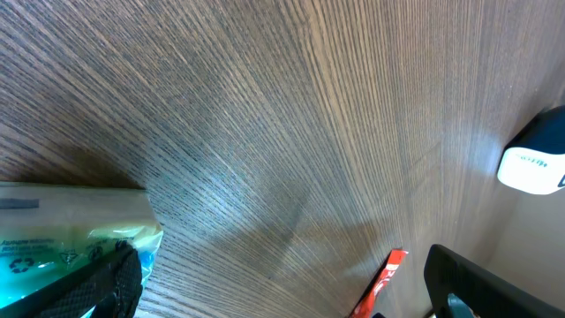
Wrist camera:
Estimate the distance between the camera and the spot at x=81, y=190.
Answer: Around 9.4 centimetres.
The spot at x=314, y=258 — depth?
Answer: Around 21.8 centimetres.
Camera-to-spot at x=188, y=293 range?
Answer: Around 15.5 centimetres.
